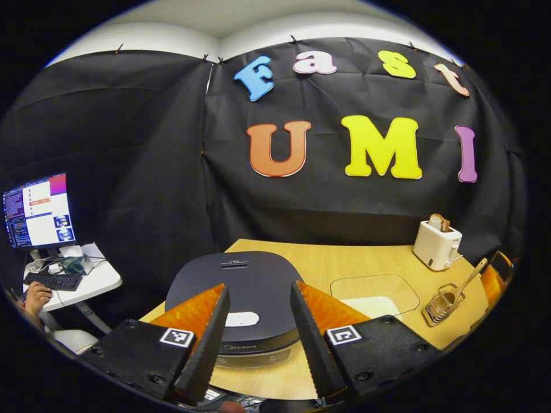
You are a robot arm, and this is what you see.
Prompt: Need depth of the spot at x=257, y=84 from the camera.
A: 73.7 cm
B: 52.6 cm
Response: A

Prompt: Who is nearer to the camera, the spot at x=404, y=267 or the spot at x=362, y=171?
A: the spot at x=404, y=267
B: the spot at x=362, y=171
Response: A

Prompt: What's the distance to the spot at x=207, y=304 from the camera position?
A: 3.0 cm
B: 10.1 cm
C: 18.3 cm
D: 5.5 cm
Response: B

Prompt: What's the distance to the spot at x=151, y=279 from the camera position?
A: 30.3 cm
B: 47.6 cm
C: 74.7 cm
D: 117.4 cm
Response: C

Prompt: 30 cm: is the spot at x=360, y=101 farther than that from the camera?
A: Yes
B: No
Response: A

